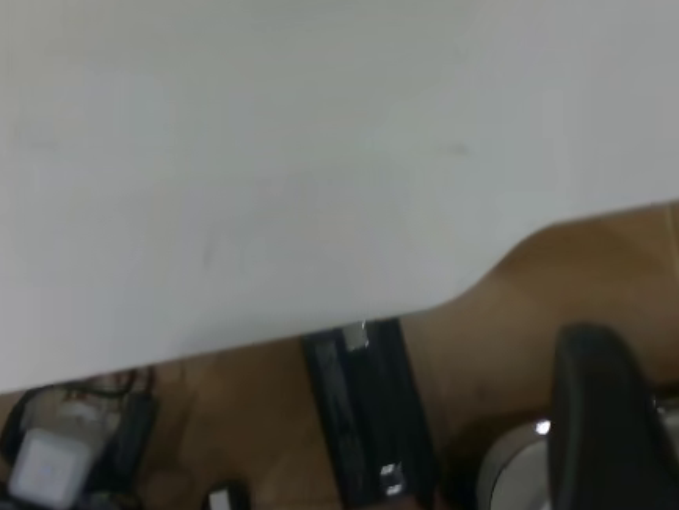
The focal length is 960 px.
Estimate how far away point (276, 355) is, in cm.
131.3
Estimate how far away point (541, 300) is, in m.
1.329
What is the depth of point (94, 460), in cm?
123.2
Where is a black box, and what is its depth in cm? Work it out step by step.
Pixel: (361, 413)
Edge pixels: (324, 434), (423, 408)
Size in pixels = sqrt((423 - 324)**2 + (434 - 408)**2) = 102 px
Actual size ~ 13.7 cm
Distance = focal length * actual size / size in pixels = 960 * 13.7 / 102 = 128.9 cm
